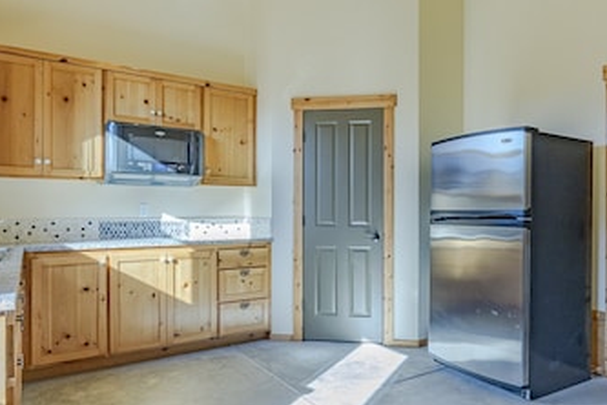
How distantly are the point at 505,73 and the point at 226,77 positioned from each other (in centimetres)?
255

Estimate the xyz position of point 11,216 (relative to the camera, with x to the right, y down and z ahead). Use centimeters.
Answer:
(-216, 12, 384)

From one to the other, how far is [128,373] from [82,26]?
279 cm

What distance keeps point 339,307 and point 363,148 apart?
4.55 feet

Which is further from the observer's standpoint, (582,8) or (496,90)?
(496,90)

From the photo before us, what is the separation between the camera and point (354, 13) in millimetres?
4264

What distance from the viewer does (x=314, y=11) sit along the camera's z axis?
172 inches

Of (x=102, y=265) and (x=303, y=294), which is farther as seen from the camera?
(x=303, y=294)

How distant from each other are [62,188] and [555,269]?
3.71m

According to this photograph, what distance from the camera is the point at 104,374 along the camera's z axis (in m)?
3.50

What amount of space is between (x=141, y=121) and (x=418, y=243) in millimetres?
2483

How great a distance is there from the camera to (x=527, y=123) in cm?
374

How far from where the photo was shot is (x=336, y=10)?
431cm

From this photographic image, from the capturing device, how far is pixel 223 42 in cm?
479

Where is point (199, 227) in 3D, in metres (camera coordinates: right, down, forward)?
(-0.93, 0.24, 4.54)

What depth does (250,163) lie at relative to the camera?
4571mm

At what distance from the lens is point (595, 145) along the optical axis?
3.27 m

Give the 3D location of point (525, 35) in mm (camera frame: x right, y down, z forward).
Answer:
(1791, -1327, 3797)

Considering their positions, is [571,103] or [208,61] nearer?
[571,103]

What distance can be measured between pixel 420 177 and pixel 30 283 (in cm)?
299

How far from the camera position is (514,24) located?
3895 mm
